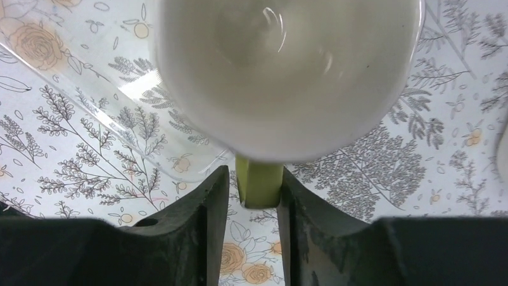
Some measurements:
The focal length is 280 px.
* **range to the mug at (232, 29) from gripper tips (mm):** 85
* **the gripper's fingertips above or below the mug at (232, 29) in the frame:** below
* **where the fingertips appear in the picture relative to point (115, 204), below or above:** above
